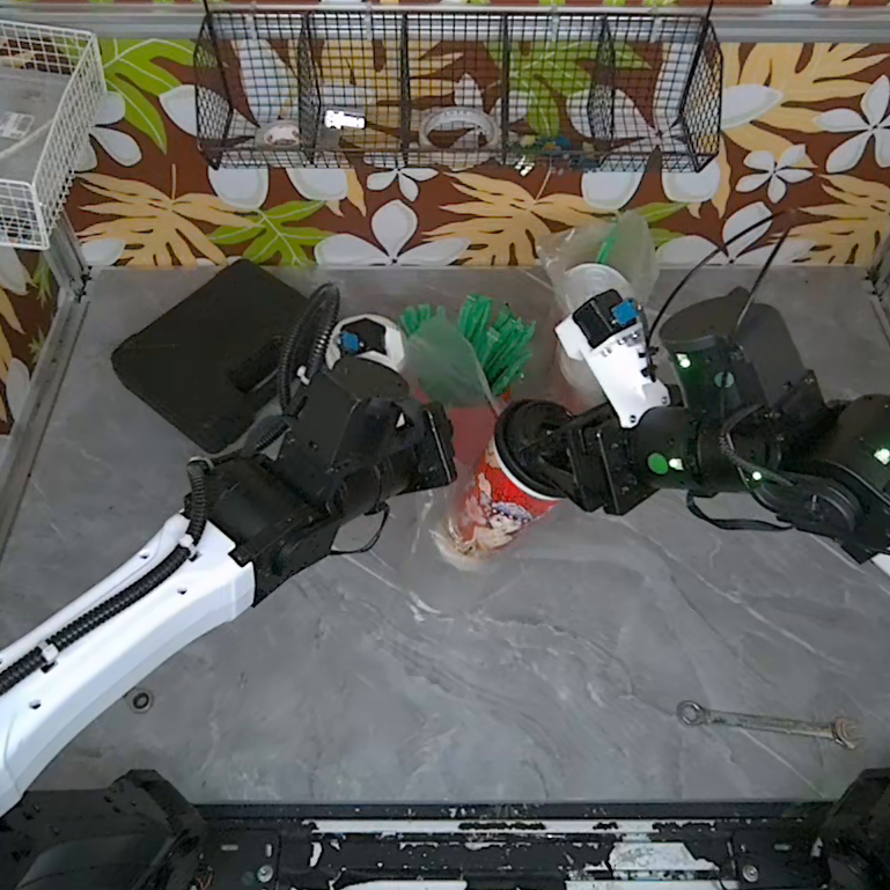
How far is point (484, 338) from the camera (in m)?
0.911
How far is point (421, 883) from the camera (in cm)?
76.2
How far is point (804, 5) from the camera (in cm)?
94.8
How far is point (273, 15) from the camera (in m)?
0.925
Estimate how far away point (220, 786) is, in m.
0.807
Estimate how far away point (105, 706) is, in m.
0.476
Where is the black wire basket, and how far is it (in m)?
(574, 73), 0.983 m
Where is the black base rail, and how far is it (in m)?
(276, 862), 0.762 m
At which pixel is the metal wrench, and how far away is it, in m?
(690, 712), 0.849 m
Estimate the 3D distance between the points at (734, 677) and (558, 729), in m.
0.192
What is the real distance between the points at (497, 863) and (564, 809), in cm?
8.4
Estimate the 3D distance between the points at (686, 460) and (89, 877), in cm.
49.5
